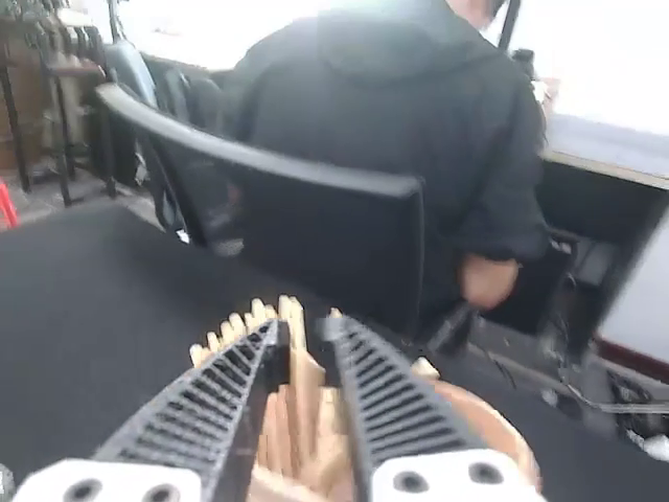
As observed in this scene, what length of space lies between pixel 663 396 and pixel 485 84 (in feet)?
4.048

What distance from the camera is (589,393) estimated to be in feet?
4.110

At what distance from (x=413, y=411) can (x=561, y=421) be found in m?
0.397

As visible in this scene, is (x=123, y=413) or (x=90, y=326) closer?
(x=123, y=413)

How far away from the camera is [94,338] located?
45.4 centimetres

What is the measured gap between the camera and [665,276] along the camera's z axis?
126.9cm

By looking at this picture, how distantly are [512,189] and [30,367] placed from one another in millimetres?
491

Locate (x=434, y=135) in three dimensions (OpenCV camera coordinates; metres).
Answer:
(0.105, -0.109, 0.474)

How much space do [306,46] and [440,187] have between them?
0.210m

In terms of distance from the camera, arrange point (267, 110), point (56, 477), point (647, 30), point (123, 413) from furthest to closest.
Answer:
point (647, 30), point (267, 110), point (123, 413), point (56, 477)

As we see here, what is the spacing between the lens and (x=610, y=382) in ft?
4.254

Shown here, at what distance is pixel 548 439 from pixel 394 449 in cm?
38.5

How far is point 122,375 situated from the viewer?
1.381 feet

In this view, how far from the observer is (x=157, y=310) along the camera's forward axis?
19.34 inches

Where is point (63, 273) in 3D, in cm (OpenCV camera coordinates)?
(-29.3, 3.1, 52.5)

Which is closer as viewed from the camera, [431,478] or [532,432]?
[431,478]

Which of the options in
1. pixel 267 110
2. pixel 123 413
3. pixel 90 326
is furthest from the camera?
pixel 267 110

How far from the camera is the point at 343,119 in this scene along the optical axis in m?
0.502

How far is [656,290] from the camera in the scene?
50.40 inches

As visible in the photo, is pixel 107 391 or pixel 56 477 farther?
pixel 107 391

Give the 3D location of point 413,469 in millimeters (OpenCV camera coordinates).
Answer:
(13, 35, 74)

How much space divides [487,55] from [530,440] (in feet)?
1.163

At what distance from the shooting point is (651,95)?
1235 mm
